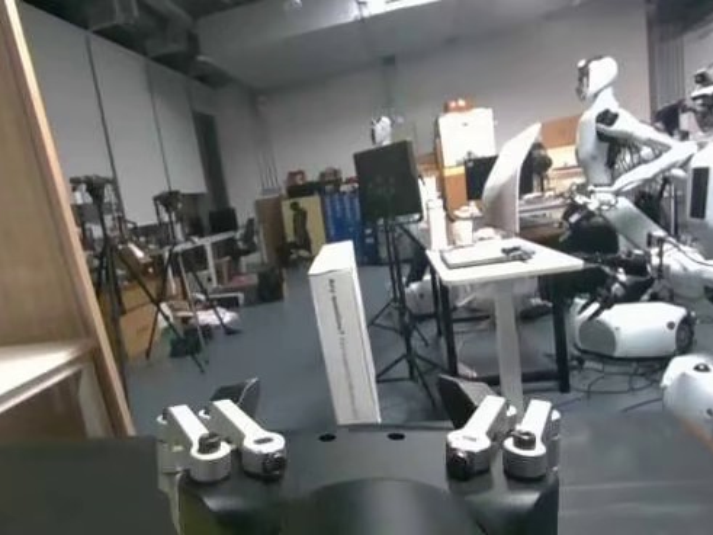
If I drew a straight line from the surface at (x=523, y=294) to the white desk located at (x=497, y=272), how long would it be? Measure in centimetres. Somewhere around 285.5 centimetres.
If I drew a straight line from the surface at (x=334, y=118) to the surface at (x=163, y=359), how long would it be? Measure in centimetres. Somewhere around 478.5 centimetres.
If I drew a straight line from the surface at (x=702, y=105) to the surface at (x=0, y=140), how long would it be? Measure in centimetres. Somewhere around 226.5 centimetres.
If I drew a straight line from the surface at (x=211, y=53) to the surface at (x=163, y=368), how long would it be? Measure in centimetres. Somewhere around 487.2 centimetres.
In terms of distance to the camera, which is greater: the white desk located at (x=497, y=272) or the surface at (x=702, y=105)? It would be the surface at (x=702, y=105).
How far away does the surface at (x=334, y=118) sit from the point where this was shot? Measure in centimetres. Somewhere near 726.7 centimetres.
